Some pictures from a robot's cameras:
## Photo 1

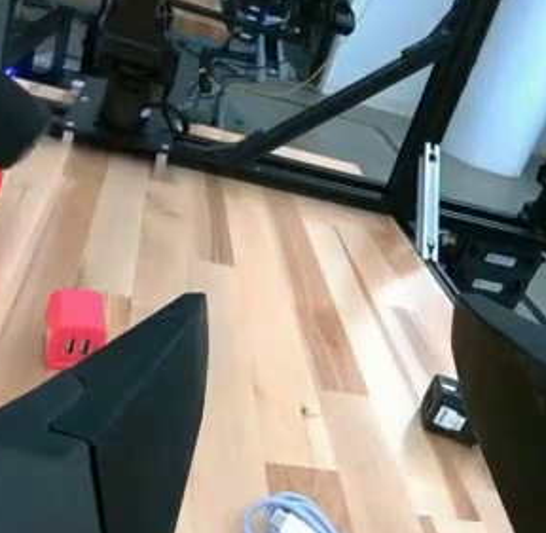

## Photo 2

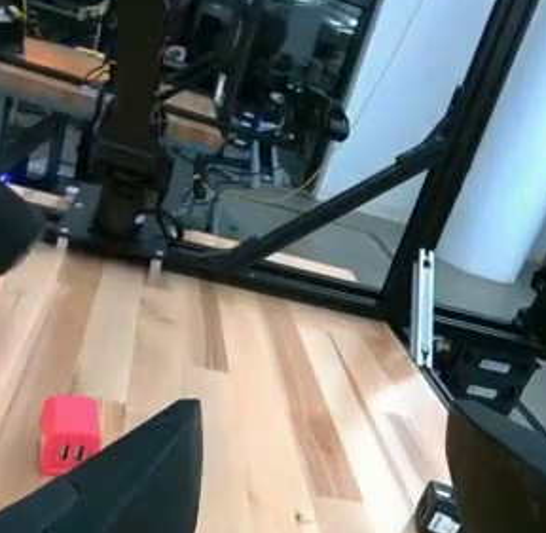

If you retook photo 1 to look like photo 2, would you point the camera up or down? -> up
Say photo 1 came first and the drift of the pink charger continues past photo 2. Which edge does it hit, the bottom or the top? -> the bottom
